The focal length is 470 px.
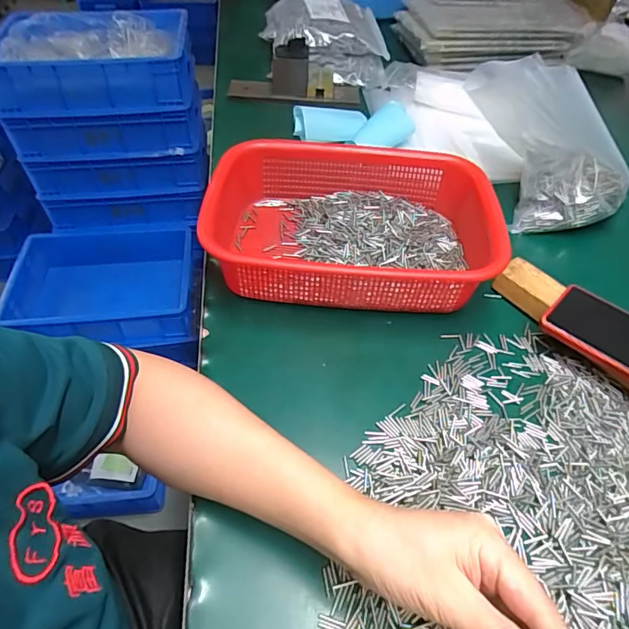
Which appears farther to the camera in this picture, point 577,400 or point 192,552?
point 577,400

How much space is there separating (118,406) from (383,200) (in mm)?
375

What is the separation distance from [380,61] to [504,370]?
2.027ft

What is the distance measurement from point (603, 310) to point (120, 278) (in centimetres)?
114.1

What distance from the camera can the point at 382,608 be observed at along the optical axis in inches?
11.82

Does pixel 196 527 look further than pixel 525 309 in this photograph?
No

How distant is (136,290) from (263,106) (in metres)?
0.708

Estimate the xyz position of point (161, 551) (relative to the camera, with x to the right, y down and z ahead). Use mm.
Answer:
(-164, 253, 503)

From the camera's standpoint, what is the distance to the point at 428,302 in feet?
1.480

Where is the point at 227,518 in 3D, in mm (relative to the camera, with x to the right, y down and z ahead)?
(-63, 146, 337)

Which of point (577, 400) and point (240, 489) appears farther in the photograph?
point (577, 400)

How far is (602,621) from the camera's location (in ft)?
0.968

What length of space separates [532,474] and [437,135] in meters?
0.575

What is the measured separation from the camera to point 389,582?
24.4 centimetres

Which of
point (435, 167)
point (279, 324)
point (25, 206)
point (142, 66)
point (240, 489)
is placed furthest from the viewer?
point (25, 206)

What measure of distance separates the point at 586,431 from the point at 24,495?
1.292 ft

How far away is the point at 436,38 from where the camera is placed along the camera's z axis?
2.643ft

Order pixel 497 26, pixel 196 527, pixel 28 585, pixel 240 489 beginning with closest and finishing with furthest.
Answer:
pixel 28 585
pixel 240 489
pixel 196 527
pixel 497 26

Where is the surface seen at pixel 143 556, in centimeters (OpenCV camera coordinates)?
(-18.1, 25.6, 49.7)

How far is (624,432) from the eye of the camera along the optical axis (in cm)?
38.4

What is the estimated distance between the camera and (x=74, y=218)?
3.808 ft

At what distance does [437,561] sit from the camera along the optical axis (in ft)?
0.786

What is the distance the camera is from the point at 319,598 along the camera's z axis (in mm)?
304
